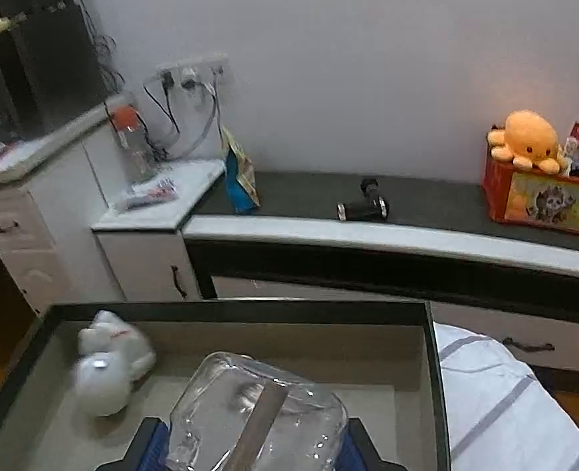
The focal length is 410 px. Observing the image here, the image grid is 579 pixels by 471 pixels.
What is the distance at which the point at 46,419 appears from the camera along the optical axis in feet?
0.801

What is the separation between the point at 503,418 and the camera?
217 mm

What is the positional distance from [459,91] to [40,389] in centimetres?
113.7

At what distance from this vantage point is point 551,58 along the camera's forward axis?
2.877ft

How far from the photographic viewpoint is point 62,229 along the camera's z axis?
1.005m

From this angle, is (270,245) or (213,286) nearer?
(270,245)

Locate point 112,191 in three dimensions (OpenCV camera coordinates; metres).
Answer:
(-0.545, -0.157, 1.205)

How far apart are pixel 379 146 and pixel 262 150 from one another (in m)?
0.359

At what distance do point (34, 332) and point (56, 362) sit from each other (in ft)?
0.108

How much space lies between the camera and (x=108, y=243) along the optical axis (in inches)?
44.52

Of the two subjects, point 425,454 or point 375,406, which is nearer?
point 425,454

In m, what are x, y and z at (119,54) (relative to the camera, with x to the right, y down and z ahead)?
(-0.527, -0.627, 1.185)

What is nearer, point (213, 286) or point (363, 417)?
point (363, 417)

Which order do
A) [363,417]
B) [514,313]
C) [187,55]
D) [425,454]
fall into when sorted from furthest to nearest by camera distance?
[187,55] > [514,313] > [363,417] > [425,454]

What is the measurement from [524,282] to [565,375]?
381 mm

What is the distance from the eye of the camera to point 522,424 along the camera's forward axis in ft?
0.694

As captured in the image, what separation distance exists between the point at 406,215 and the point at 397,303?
80.5 cm

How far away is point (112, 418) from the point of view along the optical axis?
9.71 inches

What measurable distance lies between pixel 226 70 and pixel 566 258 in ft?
3.414

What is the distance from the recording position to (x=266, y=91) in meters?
1.170

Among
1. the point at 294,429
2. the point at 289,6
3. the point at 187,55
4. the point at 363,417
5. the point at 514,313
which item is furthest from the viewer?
the point at 187,55

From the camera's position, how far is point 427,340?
22.8 centimetres

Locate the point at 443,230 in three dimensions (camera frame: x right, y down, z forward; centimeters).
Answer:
(36.9, -2.5, 94.5)
